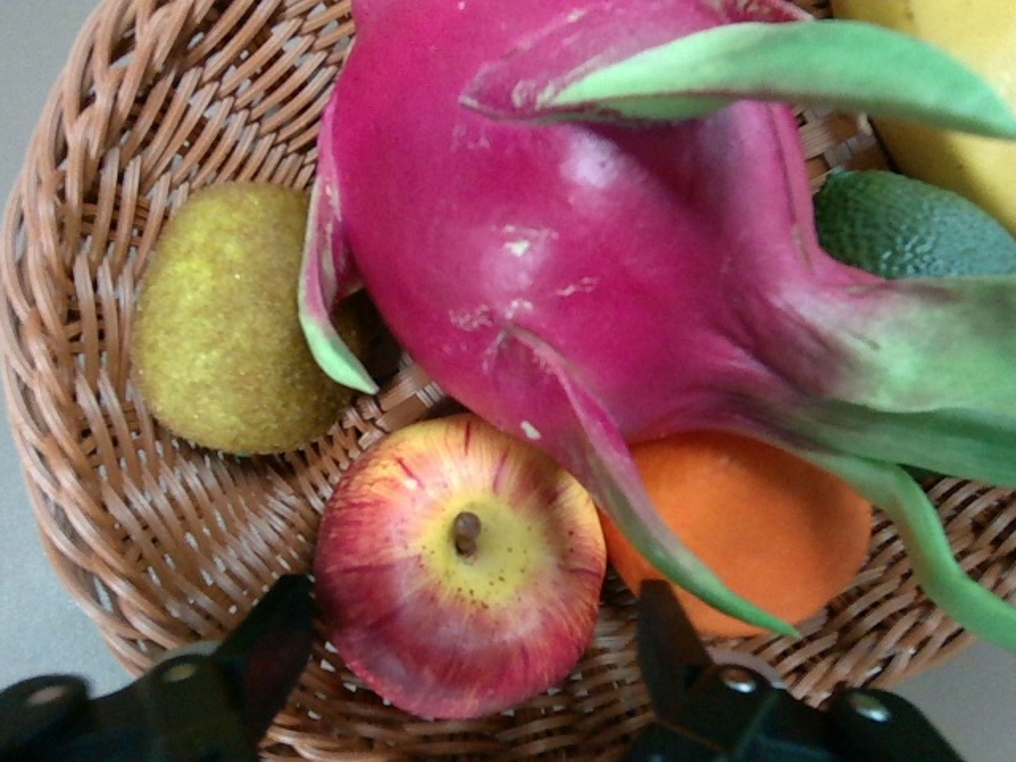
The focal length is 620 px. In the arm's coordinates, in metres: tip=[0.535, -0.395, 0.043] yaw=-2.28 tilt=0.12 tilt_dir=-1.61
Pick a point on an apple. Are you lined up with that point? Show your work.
Apple: at (461, 562)
Going straight down, the gripper lands at: (474, 620)
Gap right in the image ≈ -0.003 m
Gap up in the image ≈ 0.025 m
Image right, in the arm's axes = (cos(yaw), sin(yaw)) = (cos(-2.28), sin(-2.28)) = (-0.651, -0.759)
Image up, in the arm's axes = (-sin(yaw), cos(yaw)) = (0.759, -0.651)
Move = gap right · image right + gap up · image up = -0.003 · (-0.651, -0.759) + 0.025 · (0.759, -0.651) = (0.021, -0.014) m
Goal = tip + move = (0.535, -0.395) + (0.021, -0.014) = (0.556, -0.409) m
Length of the move = √(0.021² + (-0.014)²) = 0.025 m
Lined up (within 0.02 m)? 0.025 ≥ 0.02, so no
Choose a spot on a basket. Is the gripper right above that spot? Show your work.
Basket: at (97, 477)
Going straight down, the gripper lands at: (474, 620)
Gap right in the image ≈ -0.087 m
Gap up in the image ≈ 0.044 m
Image right, in the arm's axes = (cos(yaw), sin(yaw)) = (cos(-2.28), sin(-2.28)) = (-0.651, -0.759)
Image up, in the arm's axes = (-sin(yaw), cos(yaw)) = (0.759, -0.651)
Move = gap right · image right + gap up · image up = -0.087 · (-0.651, -0.759) + 0.044 · (0.759, -0.651) = (0.090, 0.037) m
Goal = tip + move = (0.535, -0.395) + (0.090, 0.037) = (0.625, -0.358) m
Length of the move = √(0.090² + 0.037²) = 0.097 m
Lined up (within 0.02 m)? 0.097 ≥ 0.02, so no
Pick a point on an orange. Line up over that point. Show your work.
Orange: at (748, 523)
Going straight down, the gripper lands at: (474, 620)
Gap right in the image ≈ 0.062 m
Gap up in the image ≈ 0.031 m
Image right, in the arm's axes = (cos(yaw), sin(yaw)) = (cos(-2.28), sin(-2.28)) = (-0.651, -0.759)
Image up, in the arm's axes = (-sin(yaw), cos(yaw)) = (0.759, -0.651)
Move = gap right · image right + gap up · image up = 0.062 · (-0.651, -0.759) + 0.031 · (0.759, -0.651) = (-0.017, -0.067) m
Goal = tip + move = (0.535, -0.395) + (-0.017, -0.067) = (0.518, -0.462) m
Length of the move = √((-0.017)² + (-0.067)²) = 0.069 m
Lined up to begin with (within 0.02 m)? 0.069 ≥ 0.02, so no
